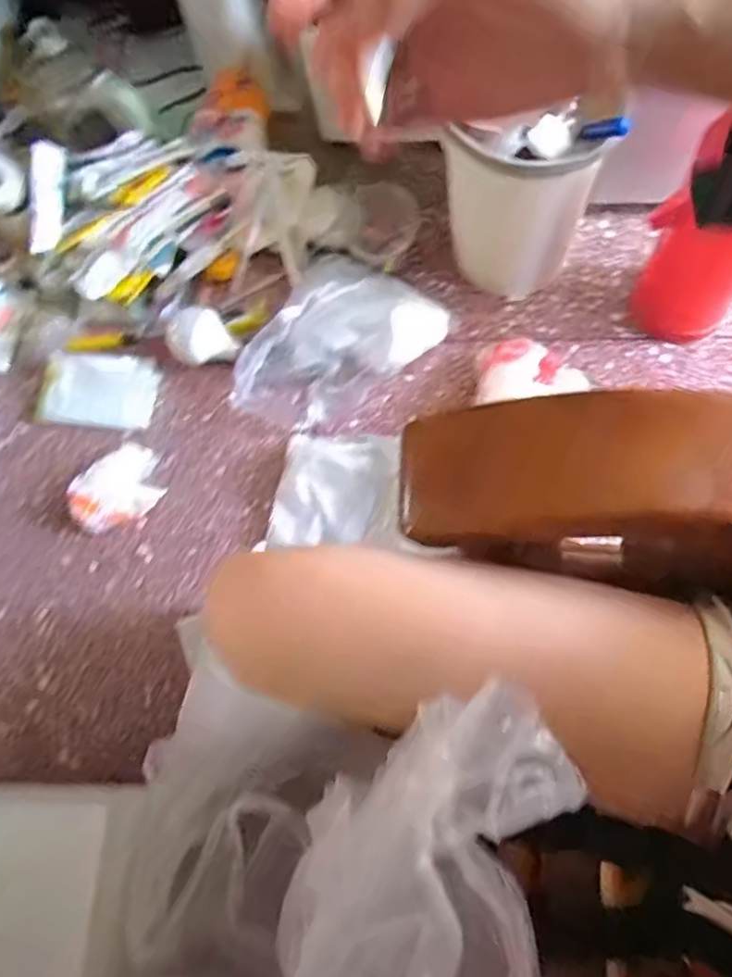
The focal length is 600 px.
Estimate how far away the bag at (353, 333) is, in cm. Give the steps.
Opposite edges: (392, 275), (271, 423)
True span ≈ 30.9 cm
Span in the image = √((392 - 271)² + (423 - 275)²) = 191 px
Distance = focal length × true span / span in the image = 600 × 30.9 / 191 = 97.1 cm
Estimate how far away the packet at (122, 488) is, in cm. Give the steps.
Opposite edges: (69, 517), (158, 461)
True span ≈ 16.1 cm
Span in the image = √((158 - 69)² + (517 - 461)²) = 105 px
Distance = focal length × true span / span in the image = 600 × 16.1 / 105 = 92.0 cm
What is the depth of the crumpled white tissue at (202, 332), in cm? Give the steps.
Opposite edges: (164, 341), (240, 341)
True span ≈ 12.9 cm
Span in the image = 240 - 164 = 76 px
Distance = focal length × true span / span in the image = 600 × 12.9 / 76 = 101.8 cm
